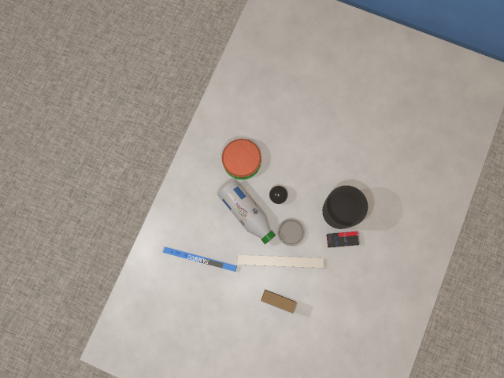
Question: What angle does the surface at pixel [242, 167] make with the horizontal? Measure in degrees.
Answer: 0

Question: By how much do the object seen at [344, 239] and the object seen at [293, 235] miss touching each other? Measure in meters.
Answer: 0.046

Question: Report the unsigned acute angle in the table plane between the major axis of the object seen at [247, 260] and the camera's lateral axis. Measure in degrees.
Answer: 2

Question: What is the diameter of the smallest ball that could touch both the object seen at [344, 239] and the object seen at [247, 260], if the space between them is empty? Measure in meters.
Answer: 0.025

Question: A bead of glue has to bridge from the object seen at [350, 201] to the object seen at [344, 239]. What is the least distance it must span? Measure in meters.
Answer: 0.007

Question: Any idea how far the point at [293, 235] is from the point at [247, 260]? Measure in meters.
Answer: 0.111

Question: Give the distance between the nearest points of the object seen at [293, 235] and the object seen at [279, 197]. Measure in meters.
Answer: 0.035

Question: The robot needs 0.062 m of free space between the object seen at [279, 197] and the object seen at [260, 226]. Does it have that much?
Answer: nope

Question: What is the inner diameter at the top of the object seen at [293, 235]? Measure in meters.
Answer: 0.052

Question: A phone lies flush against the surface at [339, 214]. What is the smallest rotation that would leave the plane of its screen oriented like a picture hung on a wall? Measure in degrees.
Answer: 90

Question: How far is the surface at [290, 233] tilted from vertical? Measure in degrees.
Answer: 90

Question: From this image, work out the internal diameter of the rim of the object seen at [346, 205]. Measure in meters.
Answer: 0.080

